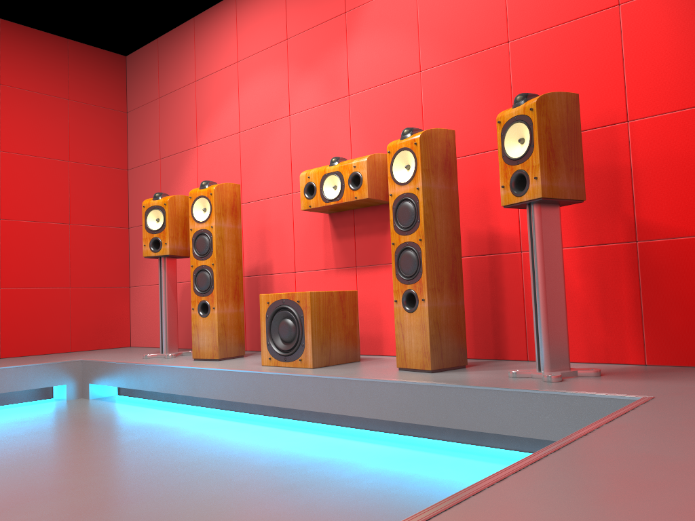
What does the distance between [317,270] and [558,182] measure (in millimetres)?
1782

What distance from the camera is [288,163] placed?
12.6 ft

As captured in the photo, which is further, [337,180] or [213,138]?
[213,138]

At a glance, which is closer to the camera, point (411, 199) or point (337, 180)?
point (411, 199)

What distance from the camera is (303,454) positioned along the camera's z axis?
2.22 meters

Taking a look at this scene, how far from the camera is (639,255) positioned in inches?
96.4

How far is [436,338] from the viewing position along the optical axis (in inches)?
97.6

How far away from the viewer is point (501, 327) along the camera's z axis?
112 inches

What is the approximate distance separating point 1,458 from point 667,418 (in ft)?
7.66

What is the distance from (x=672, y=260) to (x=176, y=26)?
157 inches

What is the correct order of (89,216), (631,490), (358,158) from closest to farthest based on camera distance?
(631,490)
(358,158)
(89,216)

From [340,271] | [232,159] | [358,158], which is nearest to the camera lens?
[358,158]

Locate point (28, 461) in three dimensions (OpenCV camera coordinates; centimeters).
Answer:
(-121, 76, 228)

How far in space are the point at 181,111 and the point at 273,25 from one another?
1.11 m

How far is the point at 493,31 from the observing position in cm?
290

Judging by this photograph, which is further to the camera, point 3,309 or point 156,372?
point 3,309

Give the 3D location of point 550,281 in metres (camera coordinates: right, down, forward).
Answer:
(0.74, 0.08, 2.20)

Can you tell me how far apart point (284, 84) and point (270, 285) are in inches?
51.1

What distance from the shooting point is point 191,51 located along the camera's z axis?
15.0ft

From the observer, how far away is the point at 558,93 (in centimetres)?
220

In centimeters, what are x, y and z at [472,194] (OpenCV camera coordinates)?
(61, -33, 296)

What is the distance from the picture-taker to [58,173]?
4.69m

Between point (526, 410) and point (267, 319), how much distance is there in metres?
1.46
